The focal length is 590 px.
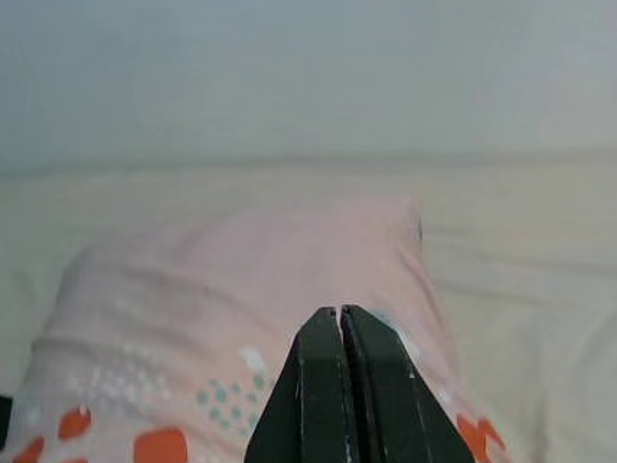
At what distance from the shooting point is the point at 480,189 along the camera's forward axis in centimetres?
86.5

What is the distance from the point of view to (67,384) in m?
0.368

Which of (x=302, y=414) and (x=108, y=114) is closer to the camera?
(x=302, y=414)

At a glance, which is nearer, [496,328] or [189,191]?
[496,328]

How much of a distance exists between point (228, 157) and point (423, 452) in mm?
876

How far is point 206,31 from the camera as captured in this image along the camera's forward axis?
2.705 feet

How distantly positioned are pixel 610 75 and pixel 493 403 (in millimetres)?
596

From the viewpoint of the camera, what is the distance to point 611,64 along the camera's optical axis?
89.1 centimetres

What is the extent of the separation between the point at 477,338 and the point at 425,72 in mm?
432

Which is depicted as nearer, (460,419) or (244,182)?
(460,419)

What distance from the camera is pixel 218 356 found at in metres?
0.363

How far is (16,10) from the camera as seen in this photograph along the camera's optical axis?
800 mm

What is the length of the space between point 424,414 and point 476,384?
0.517 meters

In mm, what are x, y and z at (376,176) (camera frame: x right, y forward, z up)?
(101, 896, 81)

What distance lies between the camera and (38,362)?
0.410 m

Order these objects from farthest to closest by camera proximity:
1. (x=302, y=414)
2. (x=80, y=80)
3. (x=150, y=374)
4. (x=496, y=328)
(x=80, y=80) → (x=496, y=328) → (x=150, y=374) → (x=302, y=414)

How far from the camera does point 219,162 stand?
92.7 cm

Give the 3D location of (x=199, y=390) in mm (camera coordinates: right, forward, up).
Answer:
(-65, 343, -94)

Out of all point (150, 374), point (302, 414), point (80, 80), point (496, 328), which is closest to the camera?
point (302, 414)

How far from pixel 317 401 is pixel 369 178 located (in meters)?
0.825

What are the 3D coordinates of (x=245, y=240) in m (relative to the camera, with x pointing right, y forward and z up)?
(-0.051, 0.475, -0.008)

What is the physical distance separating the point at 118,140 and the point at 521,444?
0.693 meters

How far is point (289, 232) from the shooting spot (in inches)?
19.13
